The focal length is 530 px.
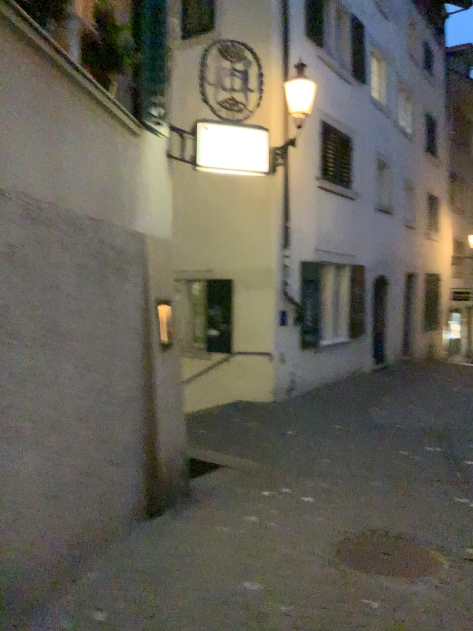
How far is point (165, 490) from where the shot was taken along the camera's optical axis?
4320 millimetres

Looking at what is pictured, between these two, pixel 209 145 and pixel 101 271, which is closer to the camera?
pixel 101 271

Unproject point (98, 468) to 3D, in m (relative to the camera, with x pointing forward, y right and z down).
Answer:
(3.16, -0.82, 0.96)

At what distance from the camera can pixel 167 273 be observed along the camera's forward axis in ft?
15.3

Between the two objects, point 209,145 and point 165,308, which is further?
point 209,145

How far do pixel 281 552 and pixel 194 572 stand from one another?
66 cm

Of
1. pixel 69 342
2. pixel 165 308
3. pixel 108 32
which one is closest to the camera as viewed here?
pixel 69 342

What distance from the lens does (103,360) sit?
10.7ft

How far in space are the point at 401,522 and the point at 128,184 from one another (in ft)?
11.0

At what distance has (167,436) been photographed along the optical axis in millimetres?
4289

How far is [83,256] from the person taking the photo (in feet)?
9.73

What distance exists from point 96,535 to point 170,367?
1.56 m

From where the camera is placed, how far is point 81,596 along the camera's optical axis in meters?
2.62

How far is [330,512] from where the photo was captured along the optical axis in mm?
4414

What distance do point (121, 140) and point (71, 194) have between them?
86cm

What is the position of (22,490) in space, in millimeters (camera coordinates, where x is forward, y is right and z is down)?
(2299, -931, 794)

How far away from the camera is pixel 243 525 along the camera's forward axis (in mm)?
3973

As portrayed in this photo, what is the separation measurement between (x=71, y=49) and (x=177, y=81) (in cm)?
190

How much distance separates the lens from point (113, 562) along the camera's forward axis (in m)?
3.10

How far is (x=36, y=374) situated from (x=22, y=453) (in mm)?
352

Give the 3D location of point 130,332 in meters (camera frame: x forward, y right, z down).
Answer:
(3.74, -0.74, 0.17)

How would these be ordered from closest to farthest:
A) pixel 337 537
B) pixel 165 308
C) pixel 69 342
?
1. pixel 69 342
2. pixel 337 537
3. pixel 165 308

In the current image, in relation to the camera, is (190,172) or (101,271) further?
(190,172)
